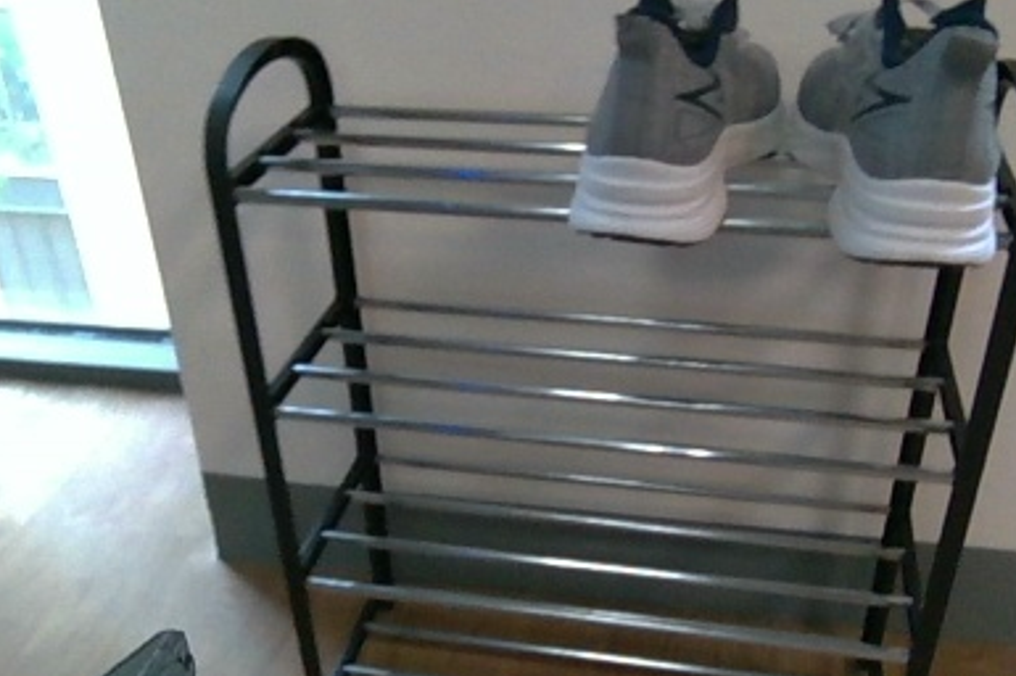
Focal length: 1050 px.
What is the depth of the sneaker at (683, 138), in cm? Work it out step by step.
Actual size ≈ 11.9 cm
Endpoints: (660, 241), (715, 4)
Size in pixels = √((715 − 660)² + (241 − 4)²) = 243 px
Depth = focal length × actual size / size in pixels = 1050 × 11.9 / 243 = 51.4 cm
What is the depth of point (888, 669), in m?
0.938
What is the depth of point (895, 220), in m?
0.526
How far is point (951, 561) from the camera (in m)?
0.675
